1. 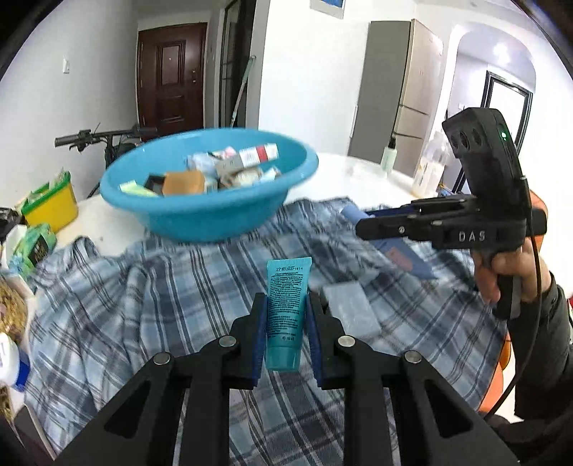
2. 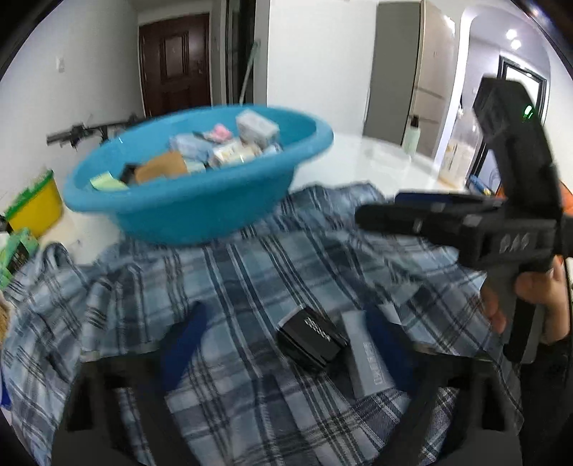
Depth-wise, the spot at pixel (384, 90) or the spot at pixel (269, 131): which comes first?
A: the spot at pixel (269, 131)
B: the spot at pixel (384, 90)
A

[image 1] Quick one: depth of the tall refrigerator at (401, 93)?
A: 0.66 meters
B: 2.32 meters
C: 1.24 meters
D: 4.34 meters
C

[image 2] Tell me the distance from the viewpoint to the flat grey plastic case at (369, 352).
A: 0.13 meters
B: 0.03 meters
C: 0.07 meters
A

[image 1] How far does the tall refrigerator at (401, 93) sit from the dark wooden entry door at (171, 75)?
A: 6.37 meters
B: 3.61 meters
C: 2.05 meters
B

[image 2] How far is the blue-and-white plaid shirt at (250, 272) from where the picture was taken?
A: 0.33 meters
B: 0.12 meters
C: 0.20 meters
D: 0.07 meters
C

